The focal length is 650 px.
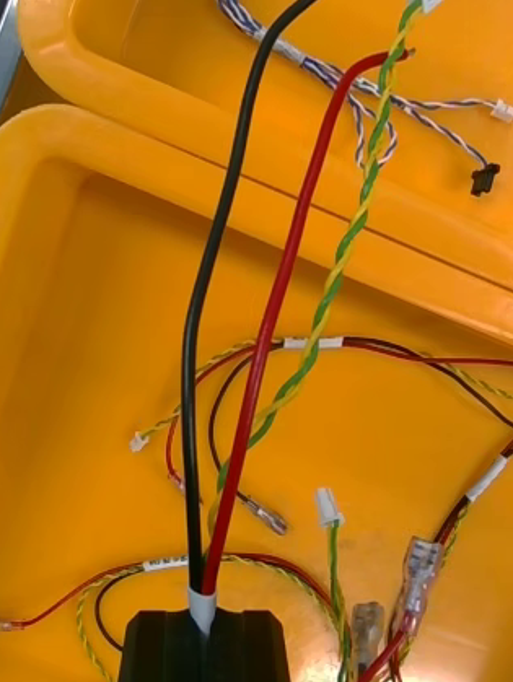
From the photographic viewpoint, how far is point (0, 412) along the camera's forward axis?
267 mm

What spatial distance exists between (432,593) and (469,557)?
0.024m

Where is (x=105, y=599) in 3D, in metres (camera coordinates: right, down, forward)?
(-0.070, 0.119, 0.294)

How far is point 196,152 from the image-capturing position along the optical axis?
0.186m

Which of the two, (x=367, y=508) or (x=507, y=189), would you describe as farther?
(x=367, y=508)

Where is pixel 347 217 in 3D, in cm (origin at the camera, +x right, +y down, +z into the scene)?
(2.7, -3.7, 19.5)

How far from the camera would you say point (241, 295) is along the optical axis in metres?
0.263

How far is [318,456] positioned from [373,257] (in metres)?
0.114

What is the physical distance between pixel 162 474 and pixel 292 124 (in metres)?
0.156

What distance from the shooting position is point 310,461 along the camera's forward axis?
28.3 centimetres

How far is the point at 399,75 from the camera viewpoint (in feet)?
0.803

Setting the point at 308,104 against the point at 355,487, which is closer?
the point at 308,104

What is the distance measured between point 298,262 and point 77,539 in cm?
15.7

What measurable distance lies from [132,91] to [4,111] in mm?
61

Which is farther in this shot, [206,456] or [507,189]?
[206,456]

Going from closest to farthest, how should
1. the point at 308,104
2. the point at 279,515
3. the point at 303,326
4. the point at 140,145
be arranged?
the point at 140,145
the point at 308,104
the point at 303,326
the point at 279,515

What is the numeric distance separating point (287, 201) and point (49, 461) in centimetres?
16.1

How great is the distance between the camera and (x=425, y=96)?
248 millimetres

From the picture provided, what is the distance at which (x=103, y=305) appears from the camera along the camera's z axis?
0.853ft

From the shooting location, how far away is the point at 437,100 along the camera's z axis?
0.248m

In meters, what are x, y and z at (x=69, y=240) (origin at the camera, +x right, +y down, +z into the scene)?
(-0.075, -0.041, 0.252)

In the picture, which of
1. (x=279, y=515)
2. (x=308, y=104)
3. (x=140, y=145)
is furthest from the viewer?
(x=279, y=515)

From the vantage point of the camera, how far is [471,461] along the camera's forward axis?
0.946 feet
